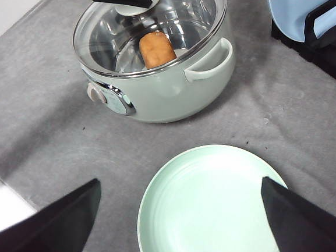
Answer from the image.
Q1. What is the depth value of the grey cloth at [41, 100] (cm)? Just the number.
A1. 58

Q2. What's the depth of the green plate at [210, 199] in this frame (cm)? Just the number.
A2. 36

Q3. Out of pixel [69, 233] and the steamer at [175, 94], which is closer in?
A3. pixel [69, 233]

Q4. how far away is the orange-brown potato at [156, 48] from the camera in this shot
(in cm) Just the number.
A4. 41

Q5. Next, the distance between the green plate at [210, 199] and the grey cloth at [41, 100]. (in cm) Just the number.
A5. 42

Q6. If I drew a straight line from the steamer at [175, 94] to the orange-brown potato at [156, 48], how long would it be (cm)? Just the number.
A6. 9

Q7. I need to know: is pixel [263, 168] nearer the camera than pixel [129, 135] is? Answer yes or no.
A7. yes

